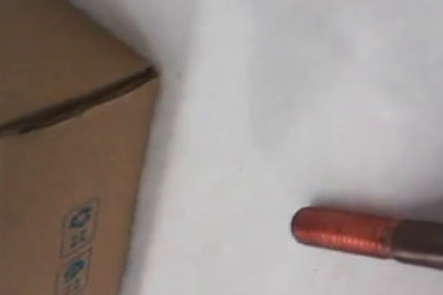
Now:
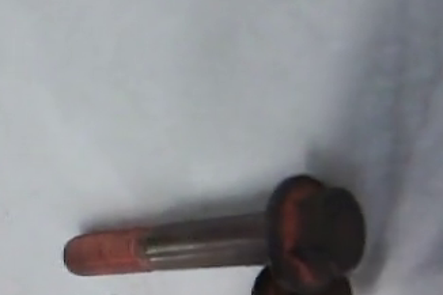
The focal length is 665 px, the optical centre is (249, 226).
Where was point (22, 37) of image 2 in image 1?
[352, 16]
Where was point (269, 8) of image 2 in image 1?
out of view
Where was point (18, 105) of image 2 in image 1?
[309, 74]
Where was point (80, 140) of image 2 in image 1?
[359, 122]
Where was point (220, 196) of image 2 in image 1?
out of view
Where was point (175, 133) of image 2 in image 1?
out of view
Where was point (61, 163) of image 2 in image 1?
[325, 137]
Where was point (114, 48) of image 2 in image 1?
out of view
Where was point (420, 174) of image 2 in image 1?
out of view
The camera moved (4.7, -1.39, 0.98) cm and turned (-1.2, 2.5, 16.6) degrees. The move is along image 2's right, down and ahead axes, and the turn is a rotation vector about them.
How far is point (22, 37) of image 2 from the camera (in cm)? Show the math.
In image 1: (352, 16)
Lens distortion: small
Corrected for the turn = (352, 16) rotated by (1.2, -2.5, -16.6) degrees = (257, -15)
Shift in x = 257 - 22 = 235 px
Pixels from centre = 257 - 249 = 8 px
Depth = (focal length · move right - pixels from centre · move ahead) / shift = (665 · 4.7 - 8 · 0.98) / 235 = (3125.5 - 7.84) / 235 = 3117.66 / 235 = 13.3 cm
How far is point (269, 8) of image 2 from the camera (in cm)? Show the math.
In image 1: out of view, so can't triangulate
Depth ≈ 10.5 cm
